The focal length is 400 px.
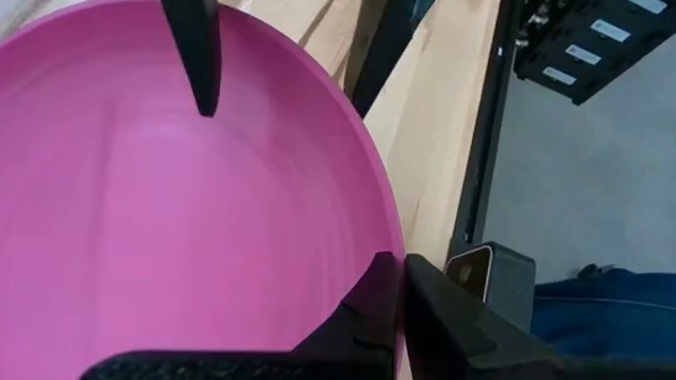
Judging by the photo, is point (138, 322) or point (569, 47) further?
point (569, 47)

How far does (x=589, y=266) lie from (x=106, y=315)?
1.173 metres

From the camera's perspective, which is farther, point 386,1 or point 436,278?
point 386,1

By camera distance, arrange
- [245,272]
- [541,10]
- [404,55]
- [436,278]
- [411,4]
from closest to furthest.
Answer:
[436,278] < [411,4] < [245,272] < [404,55] < [541,10]

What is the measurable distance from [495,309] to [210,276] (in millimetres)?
121

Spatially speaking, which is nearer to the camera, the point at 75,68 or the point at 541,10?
the point at 75,68

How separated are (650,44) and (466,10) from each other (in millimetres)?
303

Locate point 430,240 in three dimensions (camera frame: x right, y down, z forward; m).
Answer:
(0.056, 0.031, 0.238)

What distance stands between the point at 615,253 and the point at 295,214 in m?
1.231

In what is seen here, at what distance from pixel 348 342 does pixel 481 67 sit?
0.970 ft

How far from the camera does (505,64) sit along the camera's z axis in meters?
0.317

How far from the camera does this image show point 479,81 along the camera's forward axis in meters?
0.301

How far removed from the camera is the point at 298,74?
0.122 m

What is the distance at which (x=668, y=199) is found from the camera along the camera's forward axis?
1.191 metres

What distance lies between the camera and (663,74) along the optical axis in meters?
1.439

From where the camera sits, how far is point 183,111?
0.148m

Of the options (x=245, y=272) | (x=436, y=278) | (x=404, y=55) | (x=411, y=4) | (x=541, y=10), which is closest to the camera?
(x=436, y=278)

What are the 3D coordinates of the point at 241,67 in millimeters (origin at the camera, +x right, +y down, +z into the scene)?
(-32, -40, 134)

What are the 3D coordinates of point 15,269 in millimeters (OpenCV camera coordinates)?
(-115, 29, 144)

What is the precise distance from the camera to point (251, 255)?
0.456ft

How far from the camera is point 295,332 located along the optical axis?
0.128 metres

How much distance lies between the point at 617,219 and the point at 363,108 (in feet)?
4.199

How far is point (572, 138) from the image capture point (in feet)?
3.945
